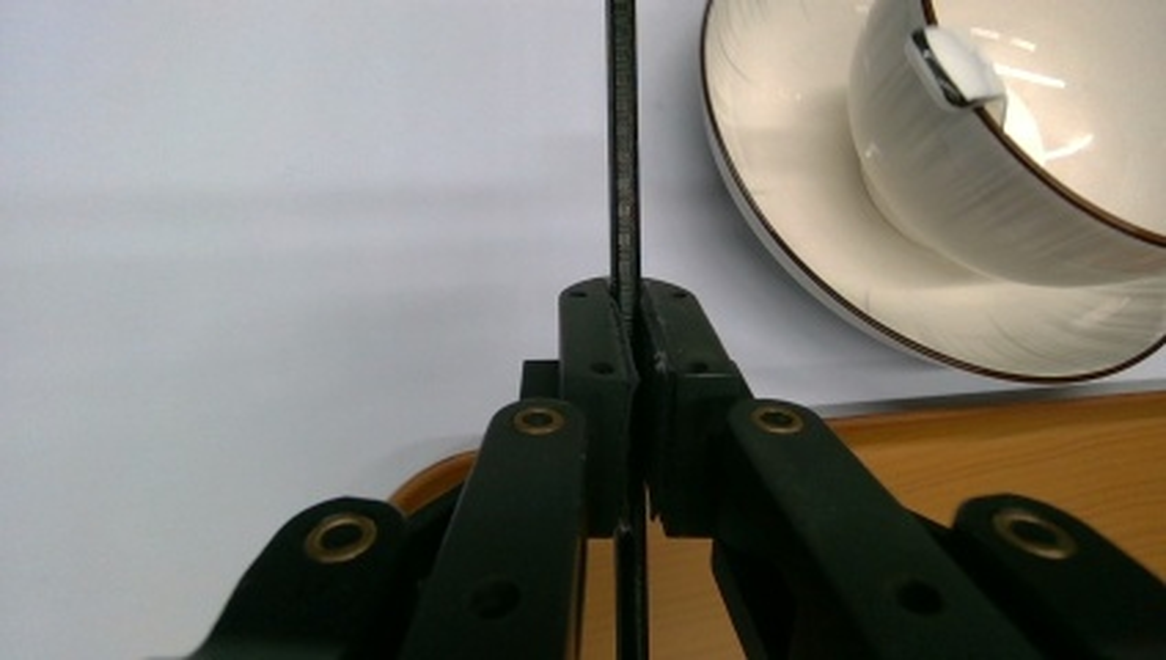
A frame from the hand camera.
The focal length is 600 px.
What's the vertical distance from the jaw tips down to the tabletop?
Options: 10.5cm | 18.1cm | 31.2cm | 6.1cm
6.1cm
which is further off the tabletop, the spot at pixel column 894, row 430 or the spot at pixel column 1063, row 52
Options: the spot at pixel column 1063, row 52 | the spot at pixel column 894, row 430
the spot at pixel column 1063, row 52
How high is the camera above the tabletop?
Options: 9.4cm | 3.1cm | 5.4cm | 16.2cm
16.2cm
